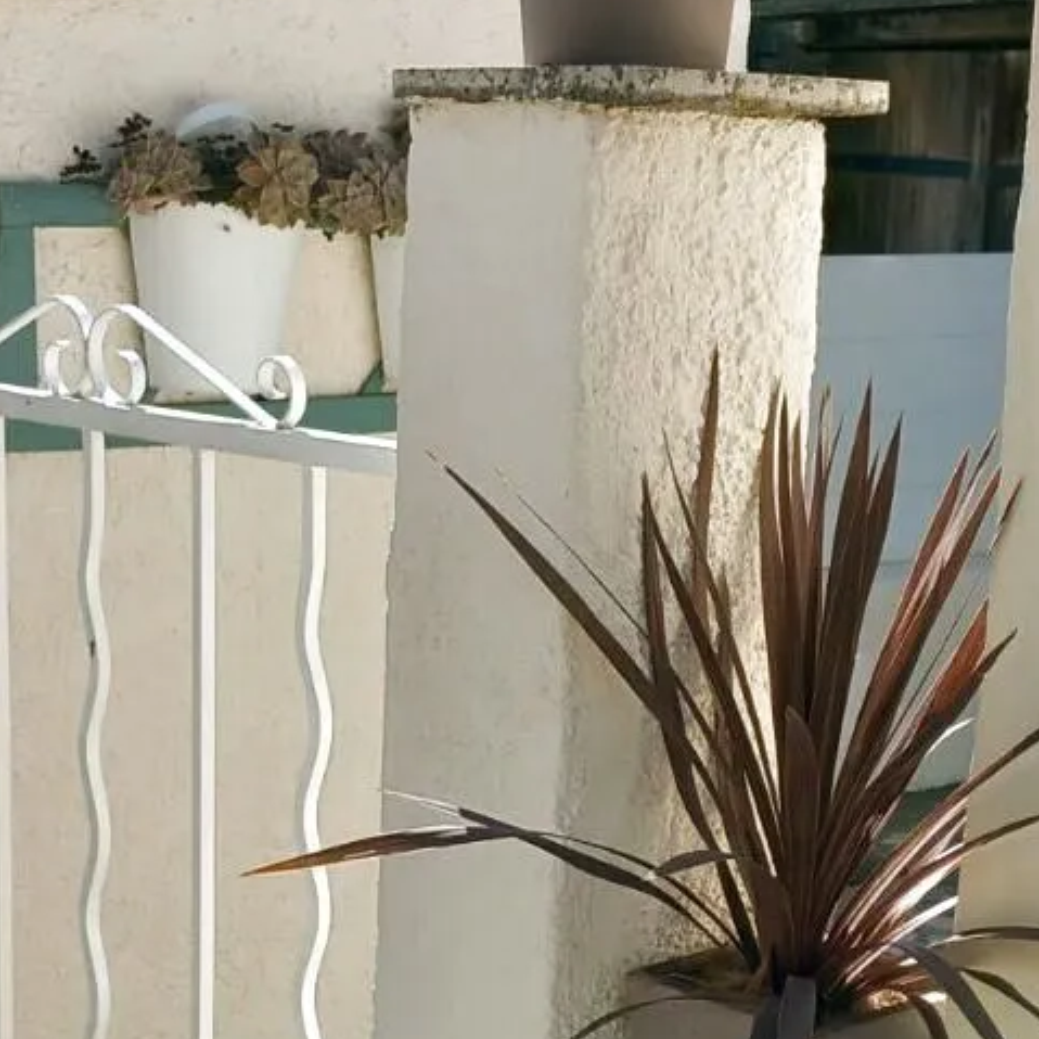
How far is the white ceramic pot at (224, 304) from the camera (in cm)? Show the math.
Edges: (206, 205), (206, 401)
Real size: about 31.7 cm
Size in pixels = 401 - 205 = 196 px
Focal length: about 2510 px
Depth = focal length * real size / size in pixels = 2510 * 31.7 / 196 = 406.0 cm
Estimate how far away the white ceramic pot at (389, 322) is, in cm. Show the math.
Edges: (387, 234), (386, 390)
Real size: about 27.7 cm
Size in pixels = sqrt((387 - 386)^2 + (390 - 234)^2) = 156 px
Depth = focal length * real size / size in pixels = 2510 * 27.7 / 156 = 445.7 cm
